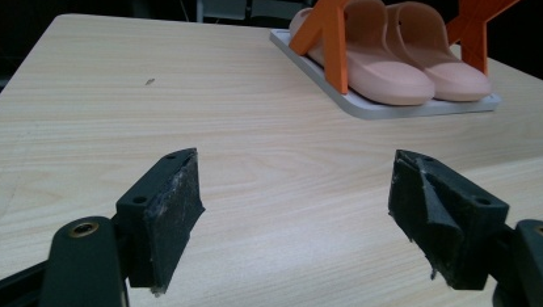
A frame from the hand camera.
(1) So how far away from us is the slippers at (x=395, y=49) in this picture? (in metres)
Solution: Close to 0.368 metres.
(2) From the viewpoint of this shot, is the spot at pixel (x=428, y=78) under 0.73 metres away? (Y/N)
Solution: Y
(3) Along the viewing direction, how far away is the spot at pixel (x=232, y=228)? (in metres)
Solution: I'd estimate 0.163 metres.
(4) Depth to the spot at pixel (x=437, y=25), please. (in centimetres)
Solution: It's about 37.7 centimetres away.
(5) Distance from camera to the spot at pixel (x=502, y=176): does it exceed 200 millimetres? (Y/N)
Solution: Y
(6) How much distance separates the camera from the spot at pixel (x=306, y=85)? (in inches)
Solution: About 13.2 inches from the camera.
